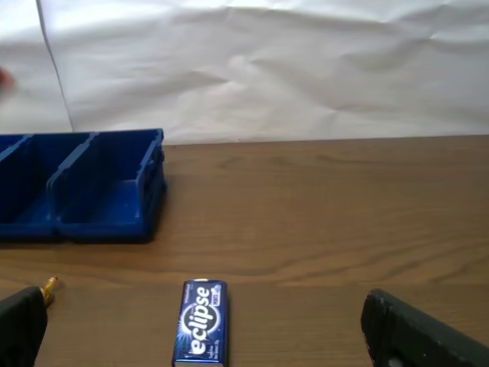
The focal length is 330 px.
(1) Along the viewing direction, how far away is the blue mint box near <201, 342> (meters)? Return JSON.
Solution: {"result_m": 0.245}
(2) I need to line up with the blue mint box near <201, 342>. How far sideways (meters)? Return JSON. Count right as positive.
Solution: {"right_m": -0.006}
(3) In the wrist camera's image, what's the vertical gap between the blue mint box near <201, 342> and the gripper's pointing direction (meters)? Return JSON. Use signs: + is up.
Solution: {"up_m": -0.143}
